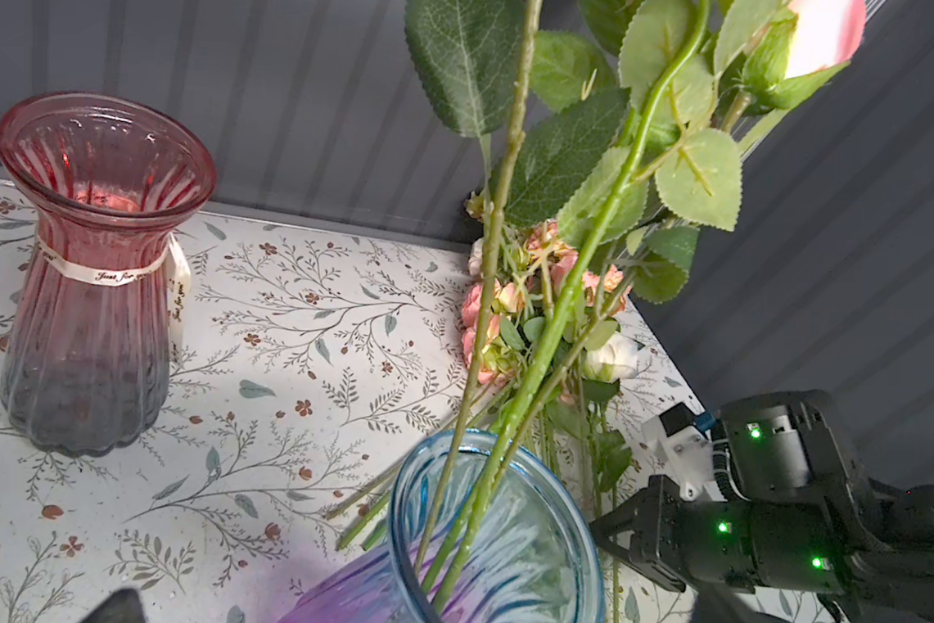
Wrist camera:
Operator: With 12 o'clock as straight ahead, which is closer to the direction of the red vase for a viewer in front of the camera looking back at it: 3 o'clock or 9 o'clock?
(a) 3 o'clock
(b) 9 o'clock
Robot: a
Operator: Sweeping sideways from the photo's centre, which direction gets you to the edge without ever passing the red vase, left or right?
(a) right
(b) left
Robot: a
